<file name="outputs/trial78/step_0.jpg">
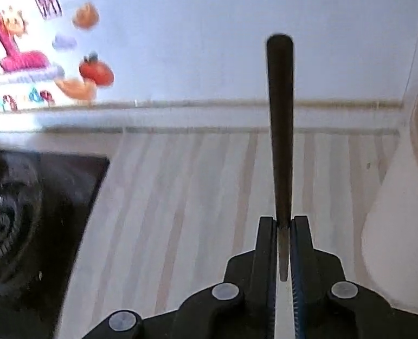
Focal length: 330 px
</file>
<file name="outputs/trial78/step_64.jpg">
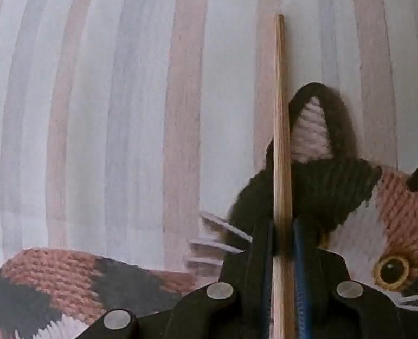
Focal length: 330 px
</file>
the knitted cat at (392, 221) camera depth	13cm
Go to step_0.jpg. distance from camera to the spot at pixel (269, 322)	7cm
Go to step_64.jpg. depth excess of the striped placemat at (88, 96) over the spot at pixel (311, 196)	3cm
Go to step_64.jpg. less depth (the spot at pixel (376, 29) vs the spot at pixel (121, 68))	The spot at pixel (376, 29)
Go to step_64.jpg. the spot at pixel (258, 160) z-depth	14cm
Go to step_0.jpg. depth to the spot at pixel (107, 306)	38cm
